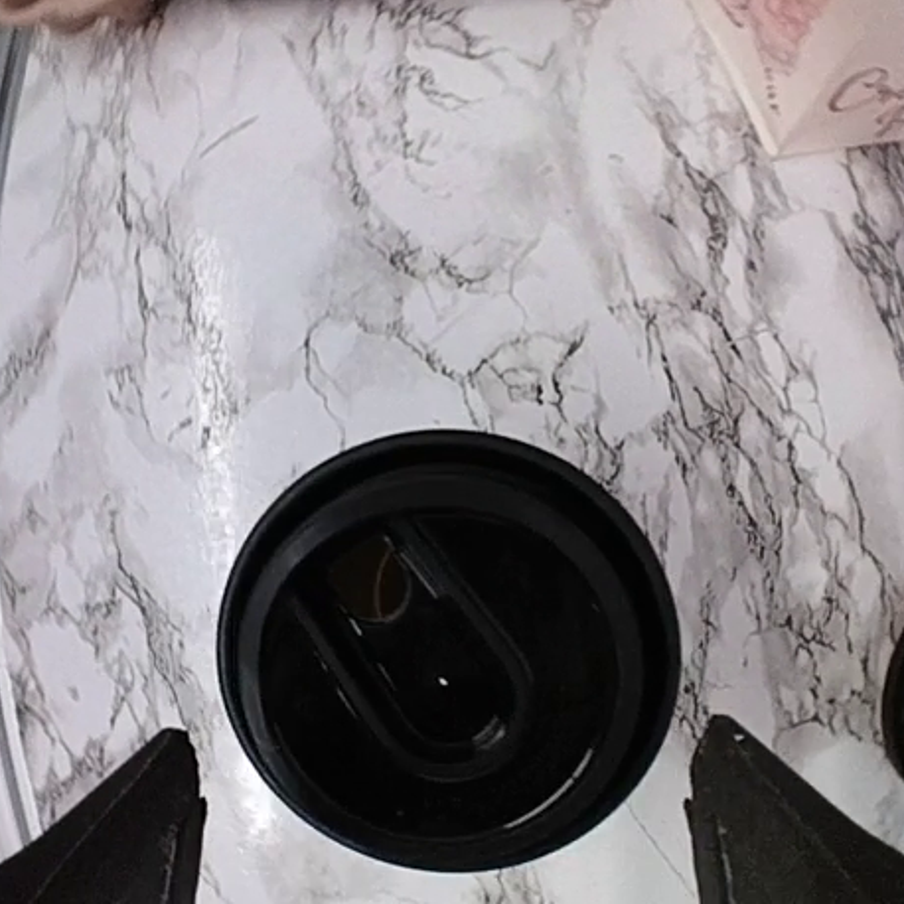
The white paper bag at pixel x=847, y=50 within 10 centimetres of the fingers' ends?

no

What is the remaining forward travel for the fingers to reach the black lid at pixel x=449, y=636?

About 2.3 centimetres.

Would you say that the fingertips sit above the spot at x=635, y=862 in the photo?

Yes.

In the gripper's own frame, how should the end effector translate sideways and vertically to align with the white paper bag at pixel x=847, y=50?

Right by 13.0 centimetres / up by 12.2 centimetres.

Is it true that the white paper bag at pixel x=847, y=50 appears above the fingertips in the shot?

Yes.

